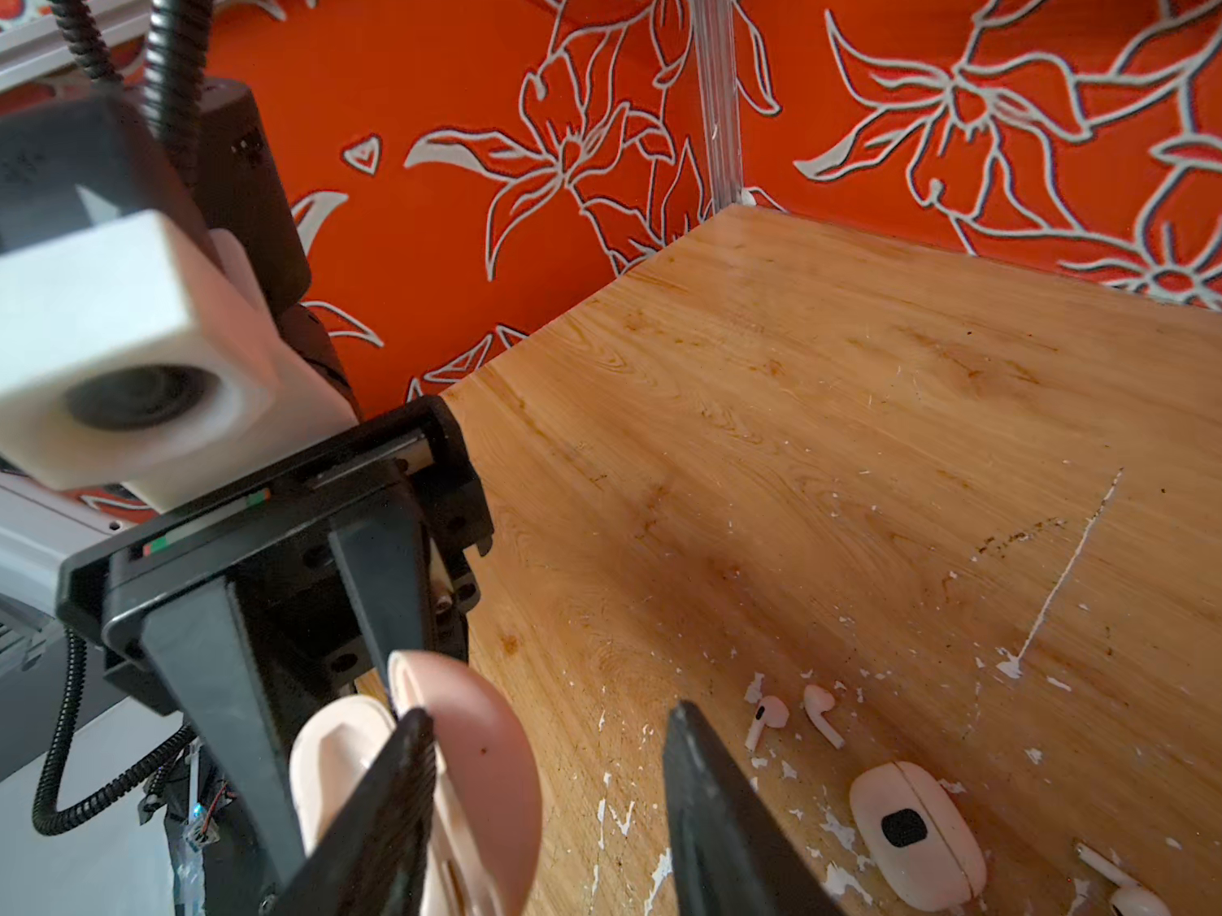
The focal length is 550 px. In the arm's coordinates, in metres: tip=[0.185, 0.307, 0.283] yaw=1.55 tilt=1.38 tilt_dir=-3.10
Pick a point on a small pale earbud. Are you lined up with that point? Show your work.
Small pale earbud: pixel (817, 697)
Spot straight below the gripper: below the image
Error right in the image ~ 0.081 m
Error up in the image ~ 0.121 m
Image right, in the arm's axes = (cos(yaw), sin(yaw)) = (cos(1.55), sin(1.55)) = (0.021, 1.000)
Image up, in the arm's axes = (-sin(yaw), cos(yaw)) = (-1.000, 0.021)
Move = error right * image right + error up * image up = 0.081 * (0.021, 1.000) + 0.121 * (-1.000, 0.021) = (-0.119, 0.084) m
Target = tip + move = (0.185, 0.307) + (-0.119, 0.084) = (0.066, 0.391) m
Length of the move = sqrt((-0.119)**2 + 0.084**2) = 0.146 m
Lined up (within 0.02 m)? 0.146 >= 0.02, so no
